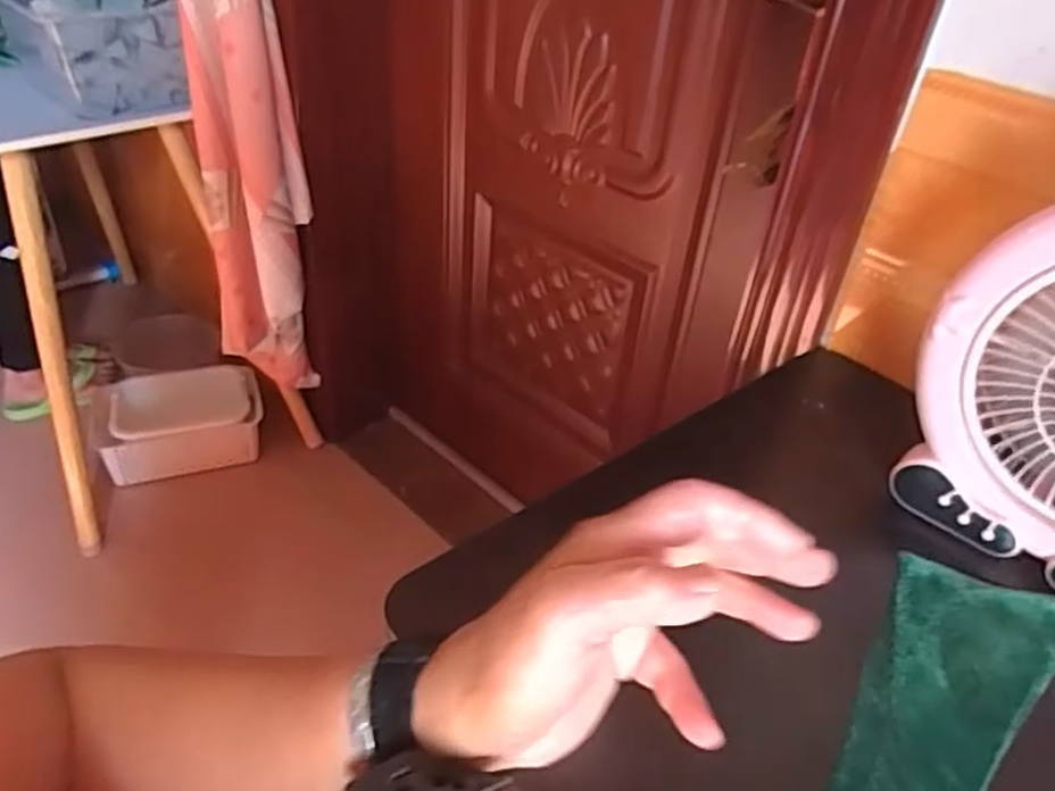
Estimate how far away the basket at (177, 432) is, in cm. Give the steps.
Edge pixels: (92, 439), (263, 407)
Physical size ≈ 34.8 cm
Apparent size = sqrt((263 - 92)^2 + (439 - 407)^2) = 174 px
Focal length ≈ 780 px
Depth = focal length * physical size / apparent size = 780 * 34.8 / 174 = 156.0 cm
